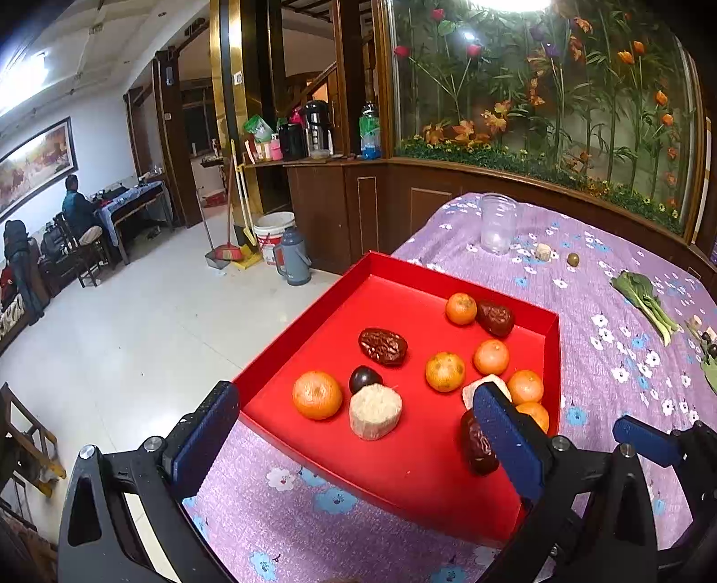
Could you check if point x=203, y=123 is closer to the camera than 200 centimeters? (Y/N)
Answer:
N
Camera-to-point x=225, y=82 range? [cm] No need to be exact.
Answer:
144 centimeters
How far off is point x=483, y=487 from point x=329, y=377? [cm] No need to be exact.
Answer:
14 centimeters
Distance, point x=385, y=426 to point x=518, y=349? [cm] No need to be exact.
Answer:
17 centimeters
